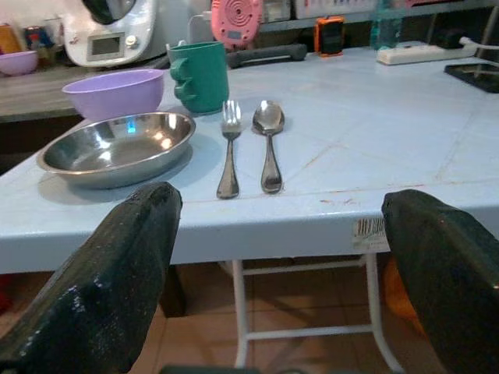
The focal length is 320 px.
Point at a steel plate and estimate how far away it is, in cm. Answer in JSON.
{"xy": [118, 149], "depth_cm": 37.5}
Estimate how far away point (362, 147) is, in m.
0.332
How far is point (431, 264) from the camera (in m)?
0.075
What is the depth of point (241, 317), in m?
0.779
